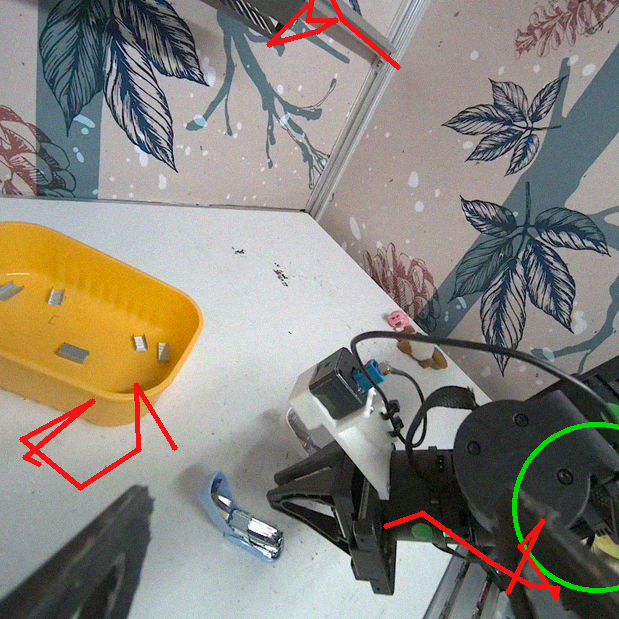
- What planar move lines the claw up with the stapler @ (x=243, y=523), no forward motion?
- left by 0.070 m; down by 0.235 m
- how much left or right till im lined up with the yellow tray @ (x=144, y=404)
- left by 0.165 m
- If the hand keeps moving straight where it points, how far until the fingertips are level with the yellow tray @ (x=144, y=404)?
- 0.199 m
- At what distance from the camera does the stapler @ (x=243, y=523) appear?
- 0.329 m
